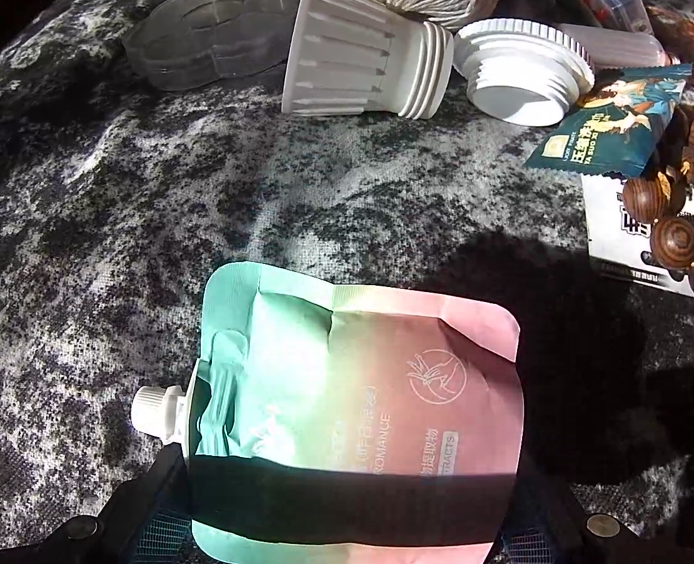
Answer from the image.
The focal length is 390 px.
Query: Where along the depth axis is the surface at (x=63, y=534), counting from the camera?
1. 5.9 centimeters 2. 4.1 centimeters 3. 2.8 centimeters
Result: 1
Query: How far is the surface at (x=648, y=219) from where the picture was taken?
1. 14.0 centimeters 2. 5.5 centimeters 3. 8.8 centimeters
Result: 1
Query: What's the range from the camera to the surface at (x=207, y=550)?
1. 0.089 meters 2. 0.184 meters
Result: 1
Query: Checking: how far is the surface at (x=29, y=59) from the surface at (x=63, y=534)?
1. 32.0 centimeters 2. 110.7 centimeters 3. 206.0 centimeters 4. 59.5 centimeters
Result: 1
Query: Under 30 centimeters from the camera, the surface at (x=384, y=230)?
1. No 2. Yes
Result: 2
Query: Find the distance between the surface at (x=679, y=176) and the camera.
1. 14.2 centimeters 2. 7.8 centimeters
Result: 1
